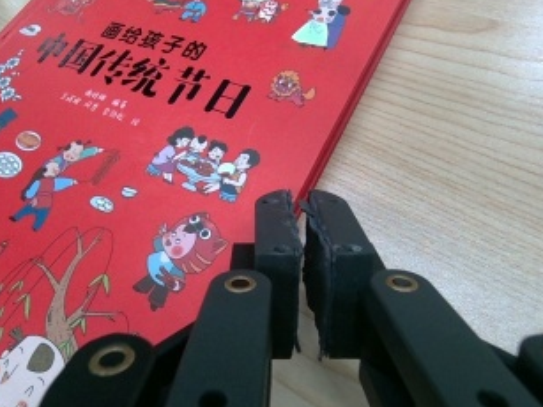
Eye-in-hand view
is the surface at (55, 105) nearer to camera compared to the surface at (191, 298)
nope

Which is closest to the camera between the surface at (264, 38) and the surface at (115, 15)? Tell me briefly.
The surface at (264, 38).

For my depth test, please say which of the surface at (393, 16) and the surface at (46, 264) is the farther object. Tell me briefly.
The surface at (393, 16), it's more distant.

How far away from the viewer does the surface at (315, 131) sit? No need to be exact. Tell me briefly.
Looks like 111 millimeters.

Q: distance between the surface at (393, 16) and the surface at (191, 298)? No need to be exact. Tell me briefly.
My estimate is 121 millimeters.

